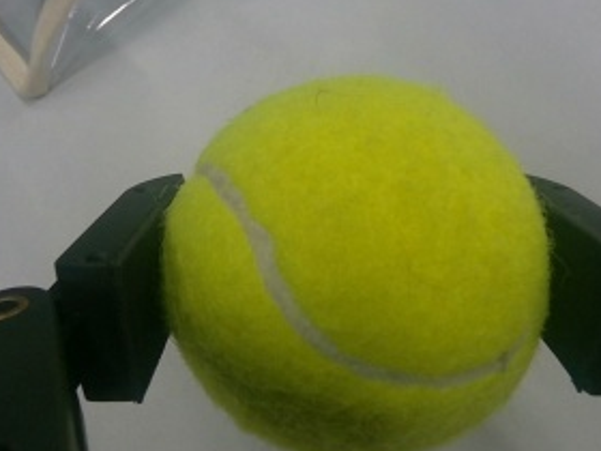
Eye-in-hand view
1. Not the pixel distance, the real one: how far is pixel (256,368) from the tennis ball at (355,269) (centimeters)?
2.0
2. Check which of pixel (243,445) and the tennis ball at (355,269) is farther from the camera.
pixel (243,445)
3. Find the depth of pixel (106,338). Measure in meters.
0.072
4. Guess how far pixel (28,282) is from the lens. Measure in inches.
6.9
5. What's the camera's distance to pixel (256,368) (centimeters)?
6.8
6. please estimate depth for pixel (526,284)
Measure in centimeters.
7.2
